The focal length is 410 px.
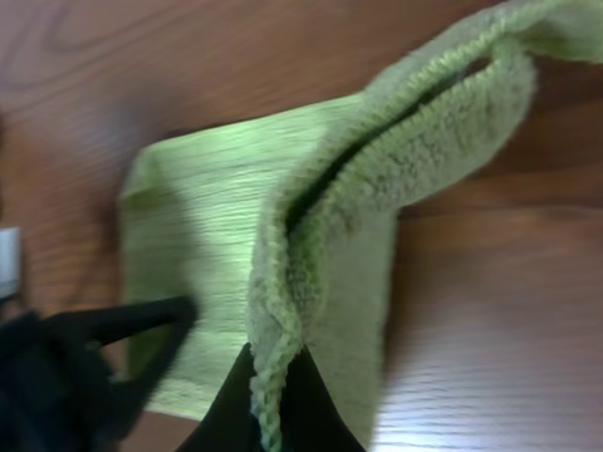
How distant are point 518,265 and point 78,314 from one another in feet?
0.699

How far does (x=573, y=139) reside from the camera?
0.170m

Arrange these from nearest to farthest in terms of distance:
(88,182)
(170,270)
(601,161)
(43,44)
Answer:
1. (601,161)
2. (170,270)
3. (88,182)
4. (43,44)

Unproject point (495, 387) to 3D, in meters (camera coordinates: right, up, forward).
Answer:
(0.082, -0.069, 0.179)

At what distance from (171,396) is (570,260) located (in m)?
0.226

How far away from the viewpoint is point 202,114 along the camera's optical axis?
0.256 meters

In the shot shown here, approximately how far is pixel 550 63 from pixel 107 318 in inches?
9.58

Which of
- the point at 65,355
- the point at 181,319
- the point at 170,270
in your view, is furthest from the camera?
the point at 170,270

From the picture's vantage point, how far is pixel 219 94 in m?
0.251

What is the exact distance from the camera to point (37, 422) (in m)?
0.162

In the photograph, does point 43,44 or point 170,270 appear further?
point 43,44

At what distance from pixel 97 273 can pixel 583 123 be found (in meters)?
0.305

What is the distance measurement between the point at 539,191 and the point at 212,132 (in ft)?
0.576

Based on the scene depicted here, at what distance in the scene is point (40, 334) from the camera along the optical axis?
17.9cm

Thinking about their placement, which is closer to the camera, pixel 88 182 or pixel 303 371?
pixel 303 371

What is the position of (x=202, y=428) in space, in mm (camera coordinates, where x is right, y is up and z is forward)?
(-14, -29, 57)

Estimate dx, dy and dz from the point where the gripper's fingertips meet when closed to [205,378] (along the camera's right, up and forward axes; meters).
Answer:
(-0.051, -0.057, 0.145)

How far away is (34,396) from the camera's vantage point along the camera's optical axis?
16.6 centimetres

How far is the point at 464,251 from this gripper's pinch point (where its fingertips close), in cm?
12.3

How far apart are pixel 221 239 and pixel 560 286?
16.8 cm

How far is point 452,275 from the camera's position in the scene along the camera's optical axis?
0.618 feet

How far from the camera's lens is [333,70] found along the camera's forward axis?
218mm

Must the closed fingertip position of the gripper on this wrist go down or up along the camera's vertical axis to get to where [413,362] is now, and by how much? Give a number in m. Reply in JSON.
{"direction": "down", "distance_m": 0.029}

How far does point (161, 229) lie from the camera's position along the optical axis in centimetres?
26.7

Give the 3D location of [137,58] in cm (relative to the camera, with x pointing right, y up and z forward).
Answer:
(-11.9, 12.2, 28.7)

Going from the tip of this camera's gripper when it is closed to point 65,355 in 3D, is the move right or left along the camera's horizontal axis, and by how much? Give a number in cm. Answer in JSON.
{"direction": "left", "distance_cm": 10.9}

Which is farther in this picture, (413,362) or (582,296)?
(413,362)
